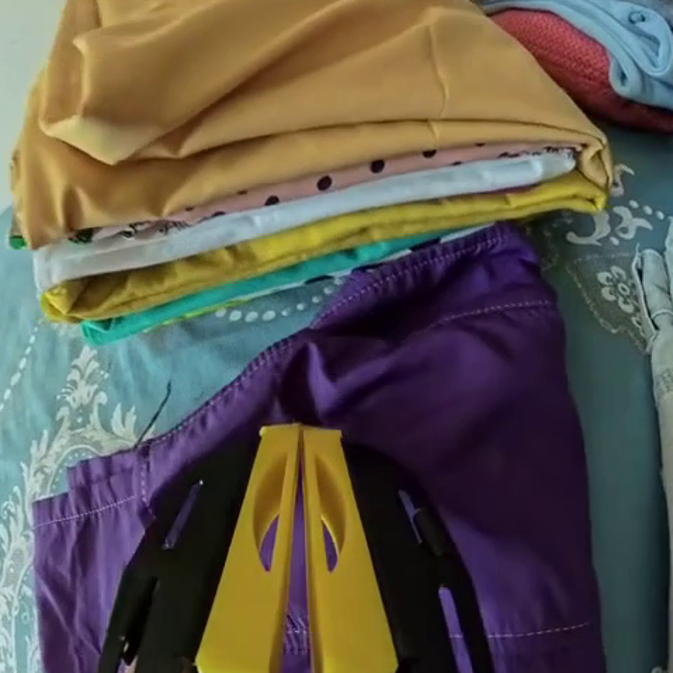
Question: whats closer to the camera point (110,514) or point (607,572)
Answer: point (607,572)

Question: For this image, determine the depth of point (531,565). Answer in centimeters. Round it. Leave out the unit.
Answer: 10

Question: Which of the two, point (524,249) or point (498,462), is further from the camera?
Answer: point (524,249)

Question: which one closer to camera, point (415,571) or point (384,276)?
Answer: point (415,571)

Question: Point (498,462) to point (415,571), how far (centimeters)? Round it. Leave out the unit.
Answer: 7

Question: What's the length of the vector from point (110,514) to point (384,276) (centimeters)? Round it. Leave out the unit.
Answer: 19

